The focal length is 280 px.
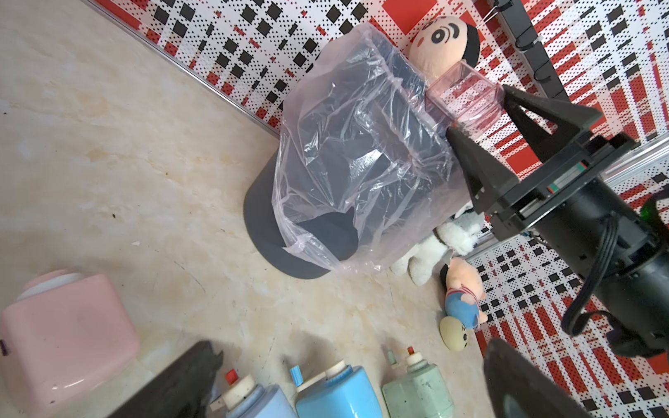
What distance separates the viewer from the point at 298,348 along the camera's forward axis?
1.255ft

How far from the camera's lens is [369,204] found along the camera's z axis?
277mm

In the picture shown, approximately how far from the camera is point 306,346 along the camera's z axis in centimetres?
39.2

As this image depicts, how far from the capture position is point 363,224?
11.36 inches

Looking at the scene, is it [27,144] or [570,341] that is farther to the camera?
[570,341]

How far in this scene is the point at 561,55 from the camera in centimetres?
51.7

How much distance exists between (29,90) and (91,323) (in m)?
0.287

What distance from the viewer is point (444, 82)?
0.854 ft

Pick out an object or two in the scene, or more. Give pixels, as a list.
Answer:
- thin crinkled clear plastic bag [355,144]
- small clear pink plastic tray [464,95]

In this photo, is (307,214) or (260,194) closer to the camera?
(307,214)

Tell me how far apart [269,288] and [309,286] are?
0.073 metres

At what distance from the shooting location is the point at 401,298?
0.607m

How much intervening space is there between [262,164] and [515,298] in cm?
78.0

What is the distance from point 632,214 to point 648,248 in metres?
0.023

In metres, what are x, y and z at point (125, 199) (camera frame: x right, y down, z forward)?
(-0.237, -0.011, 0.330)

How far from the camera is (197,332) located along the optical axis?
1.022 ft

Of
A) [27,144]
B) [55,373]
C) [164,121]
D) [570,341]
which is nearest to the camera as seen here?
[55,373]

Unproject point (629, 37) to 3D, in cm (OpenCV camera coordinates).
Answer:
(56.5, -30.7, 49.2)
